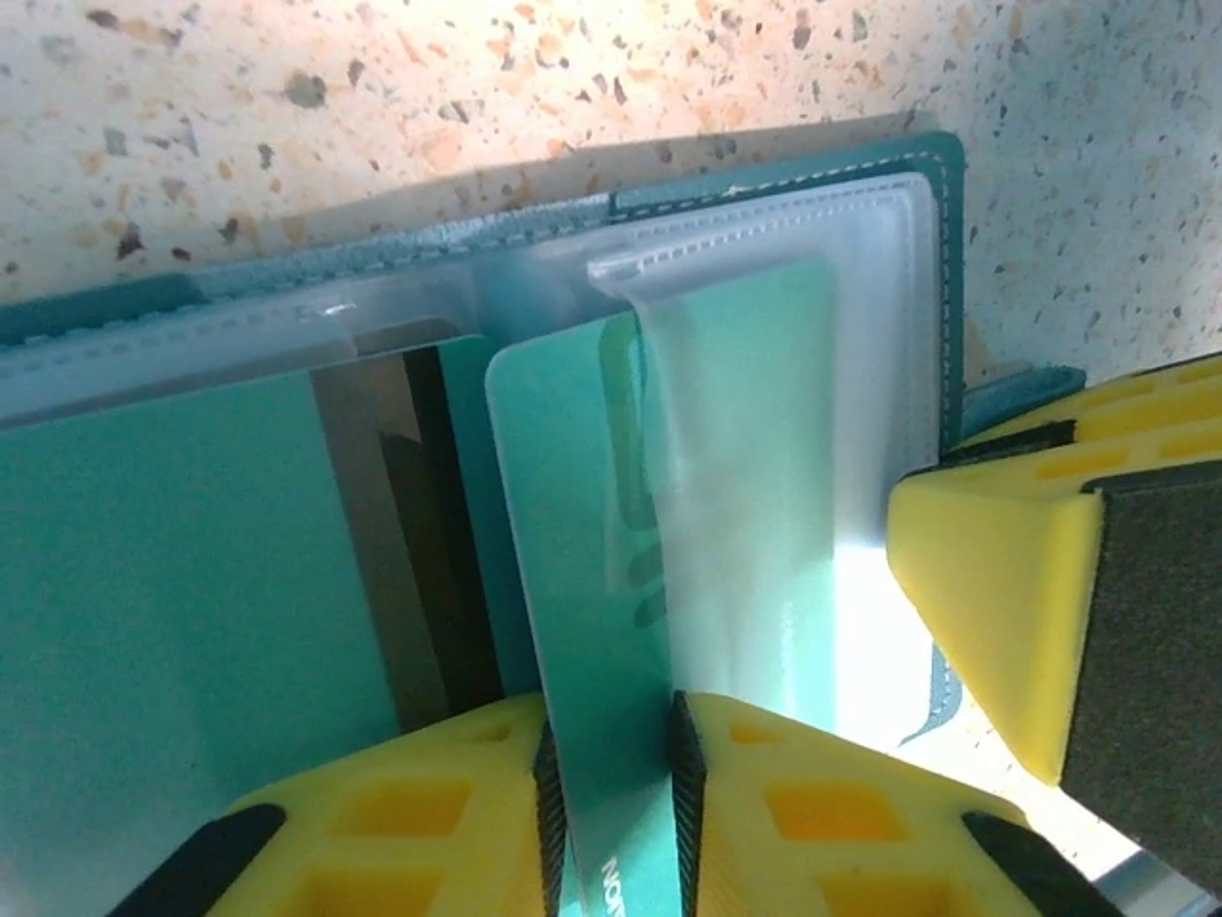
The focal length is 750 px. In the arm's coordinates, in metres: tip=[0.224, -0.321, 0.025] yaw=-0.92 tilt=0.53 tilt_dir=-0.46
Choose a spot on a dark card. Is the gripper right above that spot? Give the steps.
Dark card: at (411, 554)
Where the gripper would land: (621, 730)
Offset right in the image ≈ -0.023 m
Offset up in the image ≈ 0.025 m
Image right, in the arm's axes = (cos(yaw), sin(yaw)) = (cos(-0.92), sin(-0.92)) = (0.606, -0.796)
Image up, in the arm's axes = (-sin(yaw), cos(yaw)) = (0.796, 0.606)
Move = offset right * image right + offset up * image up = -0.023 * (0.606, -0.796) + 0.025 * (0.796, 0.606) = (0.006, 0.033) m
Goal = tip + move = (0.224, -0.321) + (0.006, 0.033) = (0.230, -0.288) m
Length of the move = sqrt(0.006^2 + 0.033^2) = 0.034 m
Lined up (within 0.02 m)? 0.034 >= 0.02, so no
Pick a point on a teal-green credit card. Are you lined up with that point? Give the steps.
Teal-green credit card: at (590, 575)
Where the gripper would land: (621, 730)
Offset right in the image ≈ -0.006 m
Offset up in the image ≈ 0.023 m
Image right, in the arm's axes = (cos(yaw), sin(yaw)) = (cos(-0.92), sin(-0.92)) = (0.606, -0.796)
Image up, in the arm's axes = (-sin(yaw), cos(yaw)) = (0.796, 0.606)
Move = offset right * image right + offset up * image up = -0.006 * (0.606, -0.796) + 0.023 * (0.796, 0.606) = (0.015, 0.019) m
Goal = tip + move = (0.224, -0.321) + (0.015, 0.019) = (0.239, -0.302) m
Length of the move = sqrt(0.015^2 + 0.019^2) = 0.024 m
Lined up (within 0.02 m)? 0.024 >= 0.02, so no
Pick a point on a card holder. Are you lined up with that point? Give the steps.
Card holder: at (800, 176)
Where the gripper would land: (621, 730)
Offset right in the image ≈ 0.032 m
Offset up in the image ≈ 0.069 m
Image right, in the arm's axes = (cos(yaw), sin(yaw)) = (cos(-0.92), sin(-0.92)) = (0.606, -0.796)
Image up, in the arm's axes = (-sin(yaw), cos(yaw)) = (0.796, 0.606)
Move = offset right * image right + offset up * image up = 0.032 * (0.606, -0.796) + 0.069 * (0.796, 0.606) = (0.074, 0.016) m
Goal = tip + move = (0.224, -0.321) + (0.074, 0.016) = (0.298, -0.305) m
Length of the move = sqrt(0.074^2 + 0.016^2) = 0.076 m
Lined up (within 0.02 m)? 0.076 >= 0.02, so no
